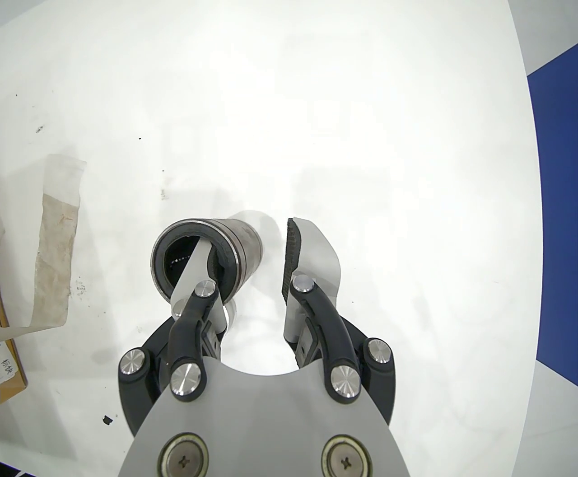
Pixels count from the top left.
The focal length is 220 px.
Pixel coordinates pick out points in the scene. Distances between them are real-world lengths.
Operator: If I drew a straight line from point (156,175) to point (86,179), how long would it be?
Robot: Around 0.073m, point to point.
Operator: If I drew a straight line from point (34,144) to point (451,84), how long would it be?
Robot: Around 0.381m, point to point.
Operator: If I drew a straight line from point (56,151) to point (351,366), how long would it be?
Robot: Around 0.296m, point to point.
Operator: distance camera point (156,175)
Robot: Approximately 0.188m.
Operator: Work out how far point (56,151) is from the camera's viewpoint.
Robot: It's 0.201m away.
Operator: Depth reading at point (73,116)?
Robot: Point (73,116) sits about 0.196m away.
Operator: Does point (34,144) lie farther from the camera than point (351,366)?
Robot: yes
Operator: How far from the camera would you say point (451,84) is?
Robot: Around 0.151m.
